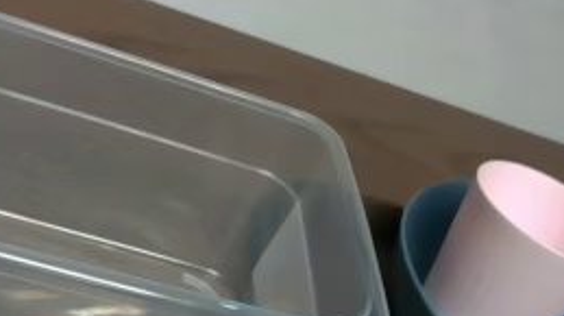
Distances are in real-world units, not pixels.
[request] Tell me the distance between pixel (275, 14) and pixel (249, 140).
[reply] 12.6 in
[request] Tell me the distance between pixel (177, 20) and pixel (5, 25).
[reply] 12.4 in
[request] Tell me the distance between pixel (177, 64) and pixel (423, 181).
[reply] 7.9 in
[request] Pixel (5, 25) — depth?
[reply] 11.0 in
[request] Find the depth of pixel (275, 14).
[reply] 24.1 in
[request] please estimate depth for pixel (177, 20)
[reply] 23.2 in
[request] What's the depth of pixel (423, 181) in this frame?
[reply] 20.7 in
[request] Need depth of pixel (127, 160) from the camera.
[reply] 12.4 in
